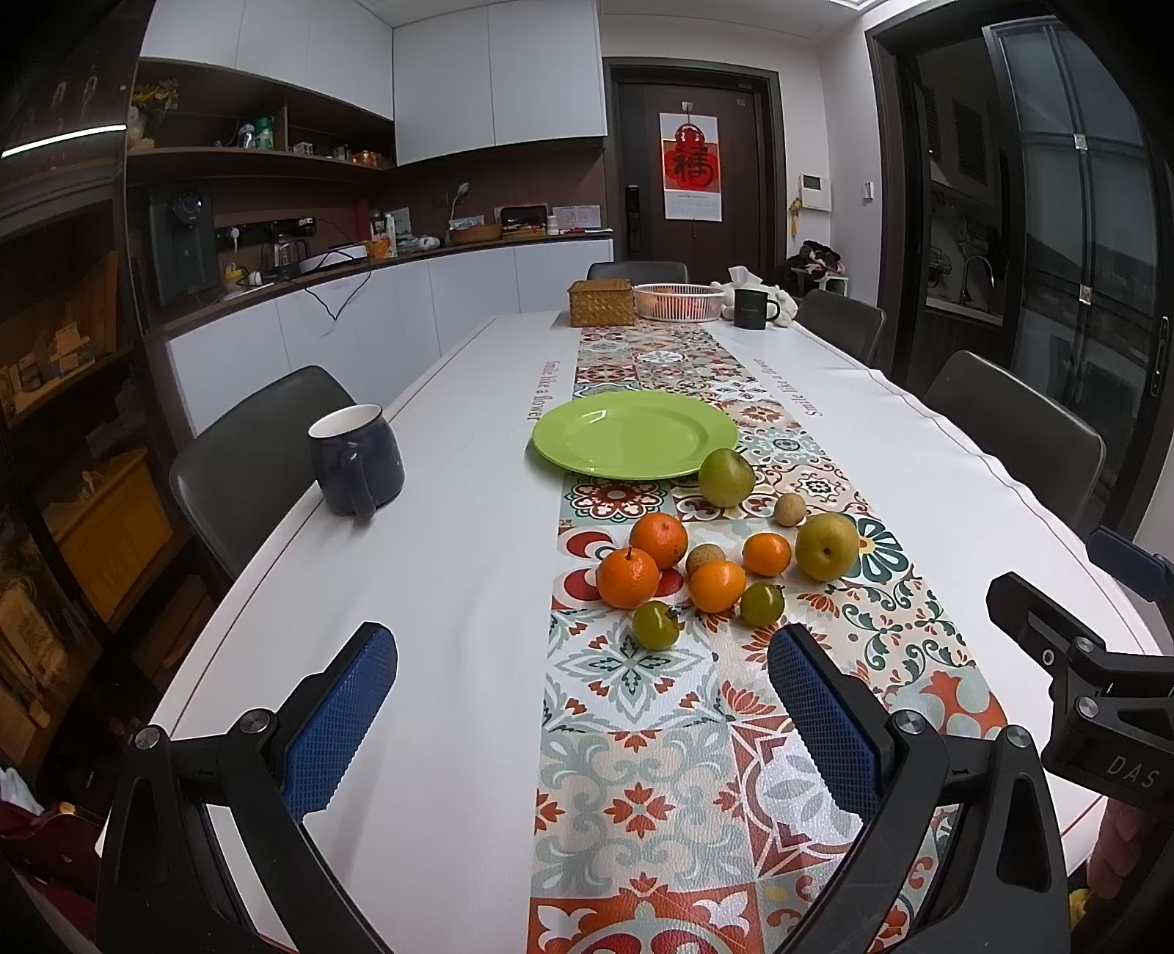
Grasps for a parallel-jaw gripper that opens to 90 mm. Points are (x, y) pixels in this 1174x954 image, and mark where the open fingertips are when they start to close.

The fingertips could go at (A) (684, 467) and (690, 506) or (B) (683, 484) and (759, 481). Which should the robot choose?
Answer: B

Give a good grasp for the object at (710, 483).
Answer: [[685, 485], [765, 489]]

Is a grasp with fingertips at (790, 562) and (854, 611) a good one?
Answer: No

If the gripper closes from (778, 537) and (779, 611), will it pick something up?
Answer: No

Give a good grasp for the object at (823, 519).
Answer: [[792, 539], [853, 582]]

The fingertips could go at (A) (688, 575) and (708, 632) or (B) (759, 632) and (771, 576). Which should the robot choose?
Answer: A

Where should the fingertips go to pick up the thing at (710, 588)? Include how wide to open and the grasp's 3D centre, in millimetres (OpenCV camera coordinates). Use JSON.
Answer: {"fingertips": [[668, 605], [795, 601]], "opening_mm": 87, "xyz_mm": [98, 67, 273]}

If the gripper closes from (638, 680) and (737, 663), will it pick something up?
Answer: No

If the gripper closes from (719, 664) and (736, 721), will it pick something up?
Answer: No

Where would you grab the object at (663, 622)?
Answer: [[615, 634], [695, 640]]

